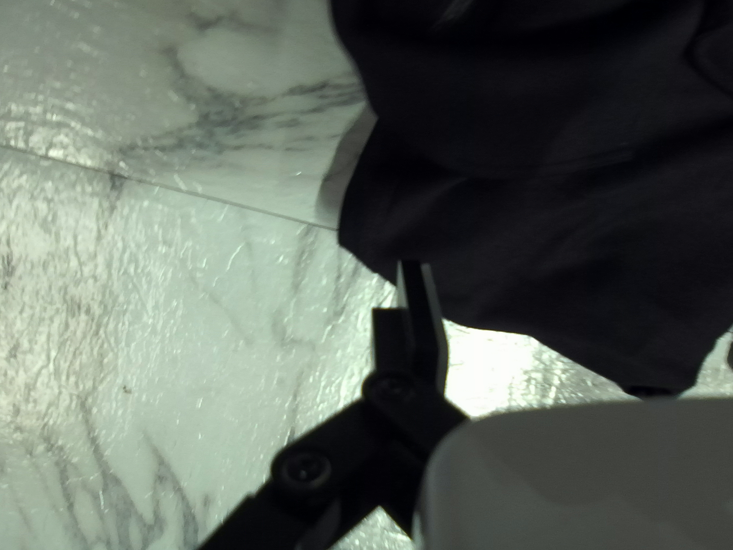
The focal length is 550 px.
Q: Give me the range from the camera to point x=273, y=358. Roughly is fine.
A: Approx. 26 cm.
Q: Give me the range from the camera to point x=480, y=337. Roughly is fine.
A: Approx. 27 cm.
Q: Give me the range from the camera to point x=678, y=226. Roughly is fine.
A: Approx. 26 cm.
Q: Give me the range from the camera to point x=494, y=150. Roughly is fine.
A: Approx. 23 cm.
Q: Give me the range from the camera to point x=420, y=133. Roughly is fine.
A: Approx. 23 cm.
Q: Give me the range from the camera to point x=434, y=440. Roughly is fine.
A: Approx. 9 cm.
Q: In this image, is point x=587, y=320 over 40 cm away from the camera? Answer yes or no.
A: No.
